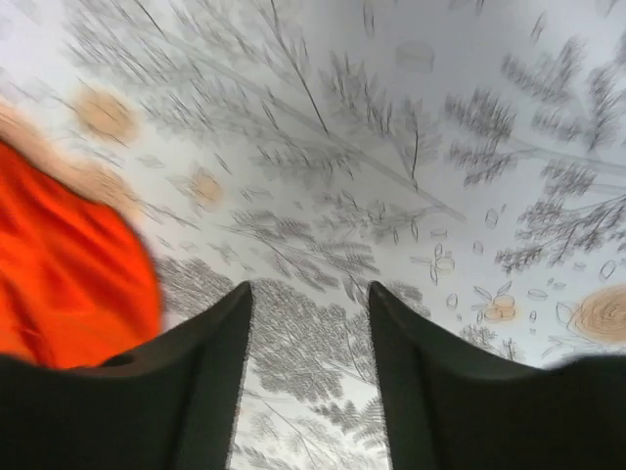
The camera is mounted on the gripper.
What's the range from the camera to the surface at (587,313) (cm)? 17.4 cm from the camera.
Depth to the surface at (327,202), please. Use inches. 6.1 in.
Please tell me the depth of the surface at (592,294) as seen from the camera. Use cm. That's 16.6 cm.
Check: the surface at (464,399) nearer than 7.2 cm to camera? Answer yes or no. Yes.
